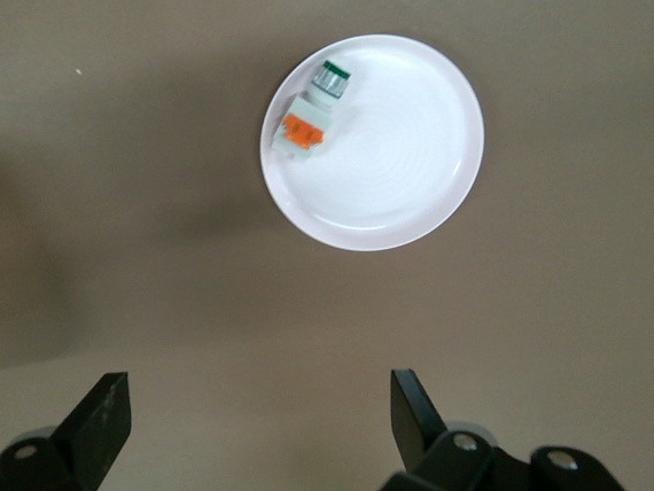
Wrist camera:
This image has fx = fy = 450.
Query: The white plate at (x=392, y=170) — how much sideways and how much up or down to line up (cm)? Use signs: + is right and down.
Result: 10.4, -7.4
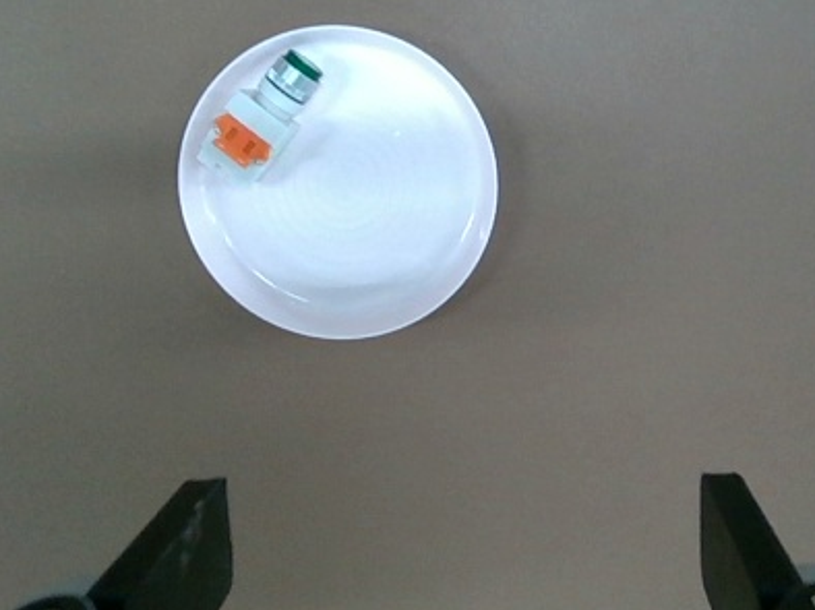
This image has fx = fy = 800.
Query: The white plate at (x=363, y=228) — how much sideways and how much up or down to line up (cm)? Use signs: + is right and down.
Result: -7.9, -0.6
